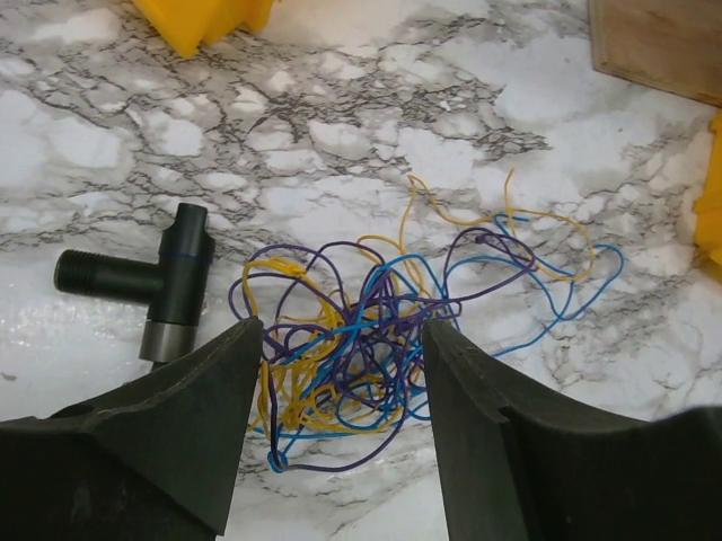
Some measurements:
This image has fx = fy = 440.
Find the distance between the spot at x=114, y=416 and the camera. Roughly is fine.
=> 7 cm
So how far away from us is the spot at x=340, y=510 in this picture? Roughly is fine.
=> 24 cm
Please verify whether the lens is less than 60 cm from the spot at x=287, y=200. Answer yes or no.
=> yes
